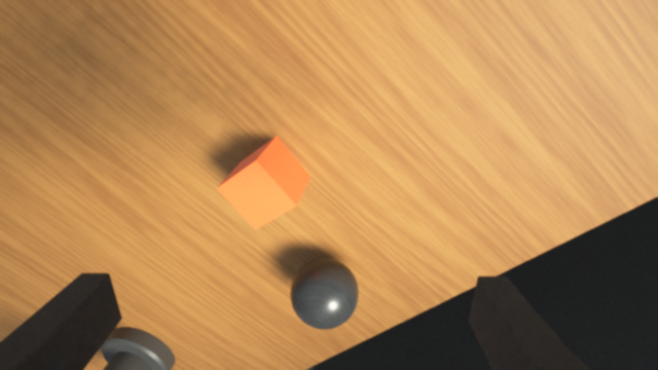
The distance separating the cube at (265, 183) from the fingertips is 13.1 cm.
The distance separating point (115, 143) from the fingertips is 25.5 cm.
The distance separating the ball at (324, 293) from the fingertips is 16.1 cm.
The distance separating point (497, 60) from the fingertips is 17.8 cm.
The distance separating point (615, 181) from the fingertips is 22.9 cm.
